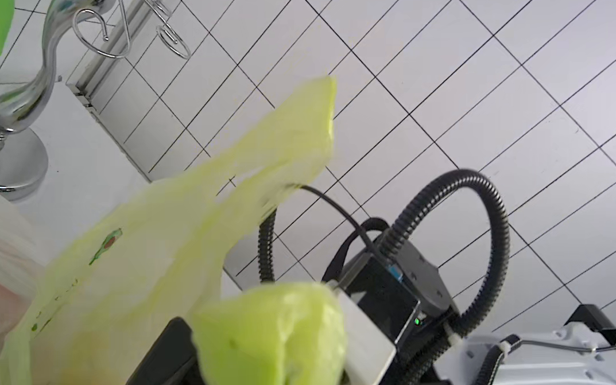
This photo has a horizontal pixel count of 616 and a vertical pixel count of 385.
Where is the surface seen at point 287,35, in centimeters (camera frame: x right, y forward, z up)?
(-3.5, 65.2, 25.9)

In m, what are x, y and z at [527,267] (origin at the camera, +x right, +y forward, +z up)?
(0.349, 0.673, -0.108)

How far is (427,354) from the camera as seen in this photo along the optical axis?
22.1 centimetres

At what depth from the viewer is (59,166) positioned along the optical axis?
0.571m

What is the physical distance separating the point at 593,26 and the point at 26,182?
0.817m

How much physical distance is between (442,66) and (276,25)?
28.4cm

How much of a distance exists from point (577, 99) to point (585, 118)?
1.13 inches

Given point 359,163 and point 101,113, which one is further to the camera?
point 101,113

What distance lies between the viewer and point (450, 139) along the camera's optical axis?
2.115 ft

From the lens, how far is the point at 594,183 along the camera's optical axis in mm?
623

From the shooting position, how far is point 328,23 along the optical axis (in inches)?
24.94

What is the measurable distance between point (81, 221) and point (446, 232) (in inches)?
22.91

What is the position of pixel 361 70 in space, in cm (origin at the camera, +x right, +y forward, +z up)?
(9.0, 64.3, 19.4)

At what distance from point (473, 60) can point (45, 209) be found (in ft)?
2.180

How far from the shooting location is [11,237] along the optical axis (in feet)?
1.142

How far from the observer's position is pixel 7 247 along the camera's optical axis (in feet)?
1.126

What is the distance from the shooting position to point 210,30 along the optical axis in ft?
2.217

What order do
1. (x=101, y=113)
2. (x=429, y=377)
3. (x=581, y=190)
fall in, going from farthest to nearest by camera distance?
(x=101, y=113)
(x=581, y=190)
(x=429, y=377)

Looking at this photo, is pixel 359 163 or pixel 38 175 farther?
pixel 359 163

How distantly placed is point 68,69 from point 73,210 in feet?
0.987

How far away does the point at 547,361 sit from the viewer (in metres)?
0.347

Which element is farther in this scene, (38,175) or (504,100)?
(504,100)

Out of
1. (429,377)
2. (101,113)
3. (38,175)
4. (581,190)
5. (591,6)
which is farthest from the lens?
(101,113)
